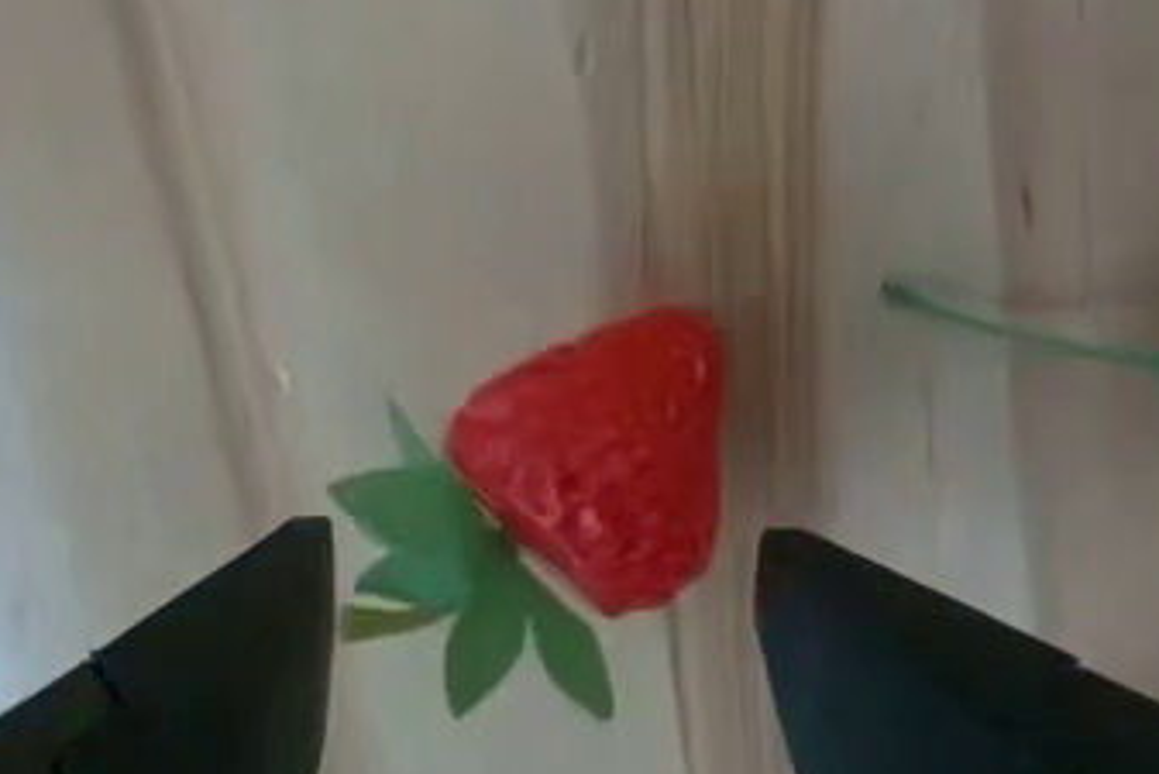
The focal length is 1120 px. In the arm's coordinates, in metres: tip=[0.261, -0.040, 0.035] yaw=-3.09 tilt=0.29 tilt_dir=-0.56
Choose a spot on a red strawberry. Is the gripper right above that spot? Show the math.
Red strawberry: at (593, 448)
Spot straight below the gripper: (559, 547)
Error right in the picture ~ 0.003 m
Error up in the picture ~ 0.010 m
Picture right, in the arm's axes = (cos(yaw), sin(yaw)) = (cos(-3.09), sin(-3.09)) = (-0.999, -0.052)
Picture up, in the arm's axes = (-sin(yaw), cos(yaw)) = (0.052, -0.999)
Move = error right * picture right + error up * picture up = 0.003 * (-0.999, -0.052) + 0.010 * (0.052, -0.999) = (-0.002, -0.010) m
Target = tip + move = (0.261, -0.040) + (-0.002, -0.010) = (0.259, -0.050) m
Distance to move = sqrt((-0.002)**2 + (-0.010)**2) = 0.010 m
Lined up (within 0.02 m)? 0.010 < 0.02, so yes
